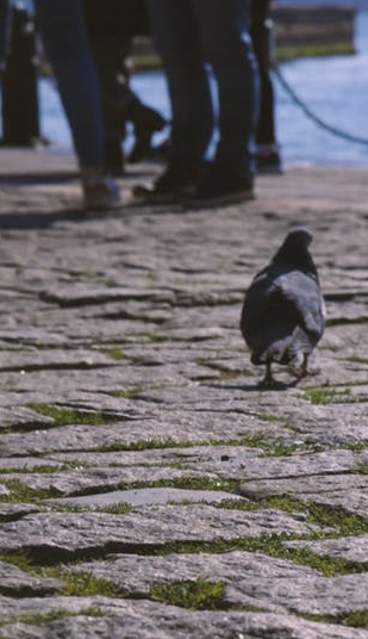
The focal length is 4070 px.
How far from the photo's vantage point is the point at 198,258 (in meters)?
11.8

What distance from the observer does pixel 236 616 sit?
447 cm

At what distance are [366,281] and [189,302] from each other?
0.75m

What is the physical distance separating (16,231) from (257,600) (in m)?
8.96

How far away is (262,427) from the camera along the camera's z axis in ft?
22.3

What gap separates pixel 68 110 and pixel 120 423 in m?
7.24

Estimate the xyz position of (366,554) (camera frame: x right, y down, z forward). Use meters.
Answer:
(0.22, 0.29, 5.03)

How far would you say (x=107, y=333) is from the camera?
9.16 metres

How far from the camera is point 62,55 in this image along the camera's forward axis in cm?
1404

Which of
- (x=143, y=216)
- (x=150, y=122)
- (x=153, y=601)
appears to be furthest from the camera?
(x=150, y=122)

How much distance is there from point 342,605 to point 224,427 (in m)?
2.24

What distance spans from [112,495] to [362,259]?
5984 millimetres

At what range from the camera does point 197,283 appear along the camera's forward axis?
1071cm

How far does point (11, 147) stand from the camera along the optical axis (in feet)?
77.3

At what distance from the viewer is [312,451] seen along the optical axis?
6.34 meters

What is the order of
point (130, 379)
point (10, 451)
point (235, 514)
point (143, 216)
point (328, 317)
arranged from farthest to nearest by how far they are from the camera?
point (143, 216) > point (328, 317) > point (130, 379) > point (10, 451) > point (235, 514)

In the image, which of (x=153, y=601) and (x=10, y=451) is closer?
(x=153, y=601)

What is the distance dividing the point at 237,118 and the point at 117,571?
972 cm

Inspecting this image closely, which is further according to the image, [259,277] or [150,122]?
[150,122]

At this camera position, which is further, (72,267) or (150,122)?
(150,122)

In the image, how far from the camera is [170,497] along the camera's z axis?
5.70 metres

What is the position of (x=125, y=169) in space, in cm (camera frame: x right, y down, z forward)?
(-27, -70, 1895)

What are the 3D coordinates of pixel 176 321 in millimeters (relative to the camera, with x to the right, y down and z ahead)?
(-17, 4, 9439)
